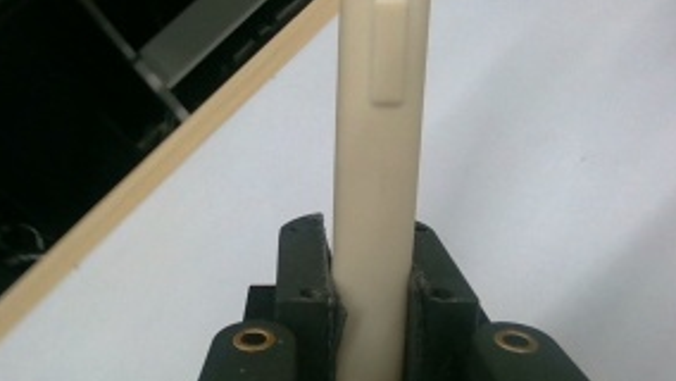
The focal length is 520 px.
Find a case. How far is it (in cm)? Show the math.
Location: (379, 120)
Opposite edges: (334, 224), (413, 227)
Size in pixels = sqrt((413 - 334)^2 + (227 - 224)^2) = 79 px
Physical size ≈ 1.2 cm
Depth = focal length * physical size / size in pixels = 520 * 1.2 / 79 = 7.9 cm
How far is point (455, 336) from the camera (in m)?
0.078
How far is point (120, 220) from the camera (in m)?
0.410
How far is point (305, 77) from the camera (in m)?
0.372
